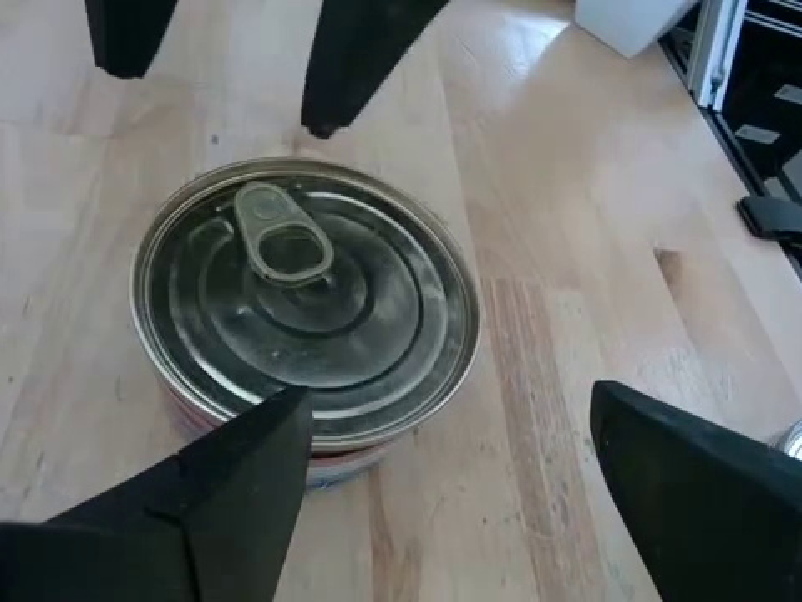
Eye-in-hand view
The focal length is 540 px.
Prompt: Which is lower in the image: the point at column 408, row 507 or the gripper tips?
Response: the point at column 408, row 507

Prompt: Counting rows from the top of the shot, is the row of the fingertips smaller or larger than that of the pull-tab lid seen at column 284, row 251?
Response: larger

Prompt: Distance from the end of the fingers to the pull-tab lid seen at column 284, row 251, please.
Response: 5.7 centimetres

